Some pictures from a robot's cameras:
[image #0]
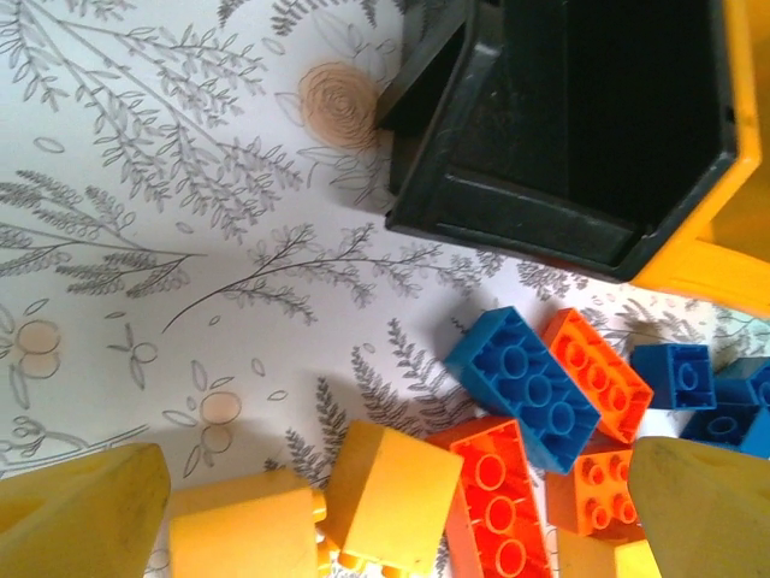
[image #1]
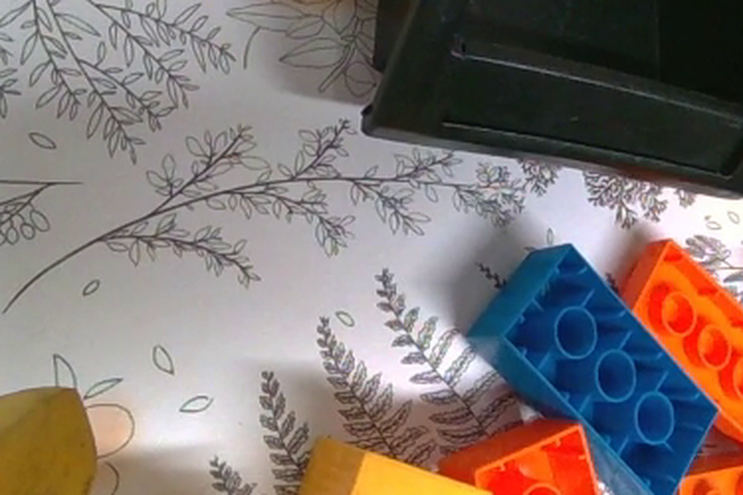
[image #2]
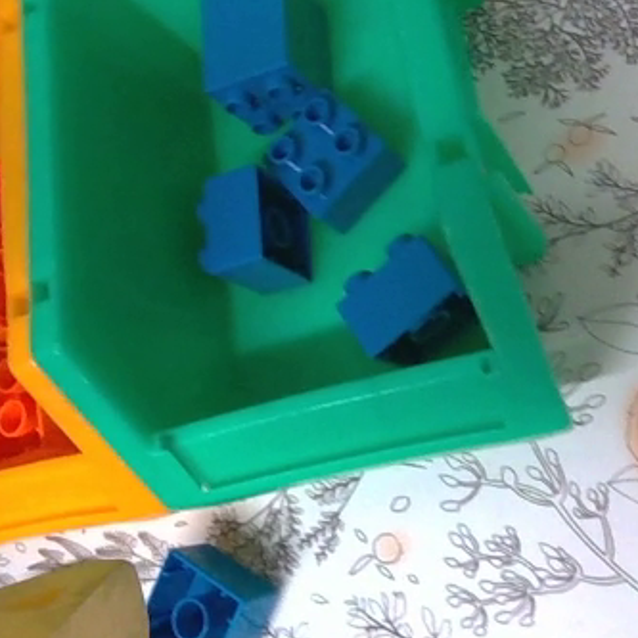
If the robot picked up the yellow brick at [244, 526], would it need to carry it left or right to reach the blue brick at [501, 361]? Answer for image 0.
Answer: Right.
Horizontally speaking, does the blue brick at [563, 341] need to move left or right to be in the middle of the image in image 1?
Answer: Left.
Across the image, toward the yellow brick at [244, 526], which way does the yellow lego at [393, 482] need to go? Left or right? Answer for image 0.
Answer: Left.
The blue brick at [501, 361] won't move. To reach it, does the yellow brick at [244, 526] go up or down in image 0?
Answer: Up.
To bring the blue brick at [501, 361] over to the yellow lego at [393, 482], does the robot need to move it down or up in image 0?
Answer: Down.
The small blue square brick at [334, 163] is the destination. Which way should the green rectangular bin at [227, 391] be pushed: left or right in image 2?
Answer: Right.
